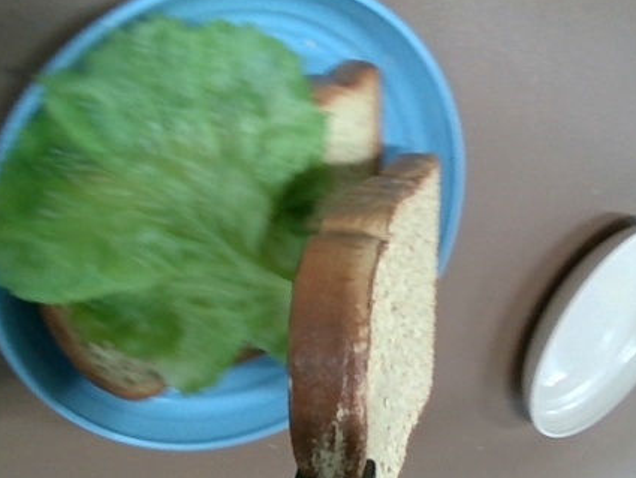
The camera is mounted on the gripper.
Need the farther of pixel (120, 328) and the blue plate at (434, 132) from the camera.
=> The blue plate at (434, 132)
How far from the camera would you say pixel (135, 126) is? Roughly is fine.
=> 0.18 metres
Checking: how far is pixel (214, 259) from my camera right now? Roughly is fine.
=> 0.20 metres
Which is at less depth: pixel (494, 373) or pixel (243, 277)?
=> Pixel (243, 277)
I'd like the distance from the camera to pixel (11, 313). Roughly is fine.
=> 0.19 metres
